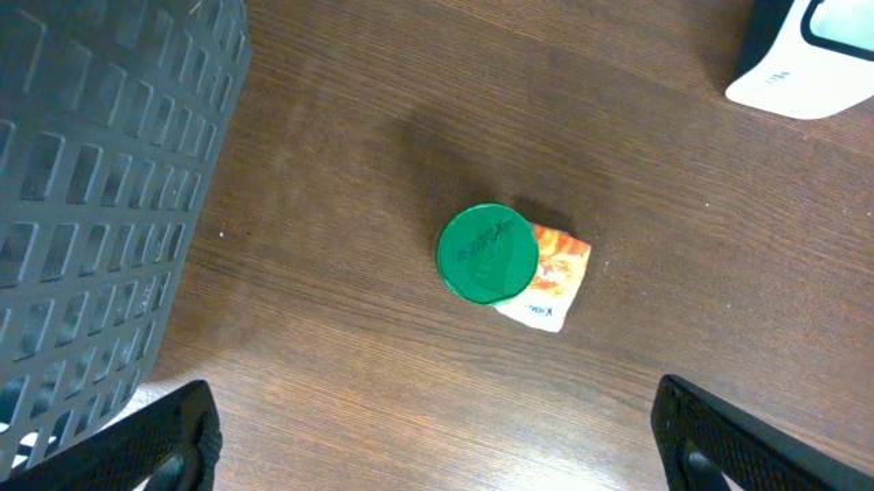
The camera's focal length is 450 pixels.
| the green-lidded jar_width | 0.065 metres. |
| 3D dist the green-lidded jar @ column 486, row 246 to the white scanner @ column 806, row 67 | 0.270 metres. |
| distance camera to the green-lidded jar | 0.286 metres. |
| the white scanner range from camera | 0.317 metres. |
